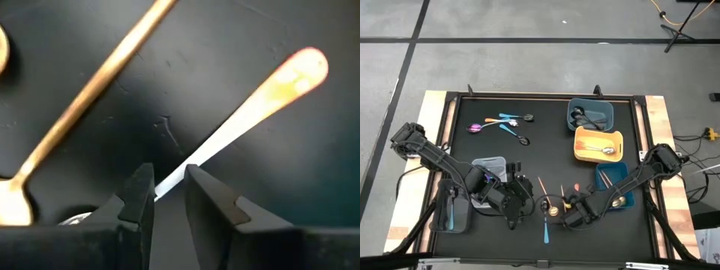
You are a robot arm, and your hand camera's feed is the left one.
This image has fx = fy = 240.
| sideways and up-down end effector shift to the gold-handled spoon near [261, 94] (cm; positive means right and up) | (3.9, 3.4) |
| fingertip plane to the gold-handled spoon near [261, 94] (cm) | 1.0 |
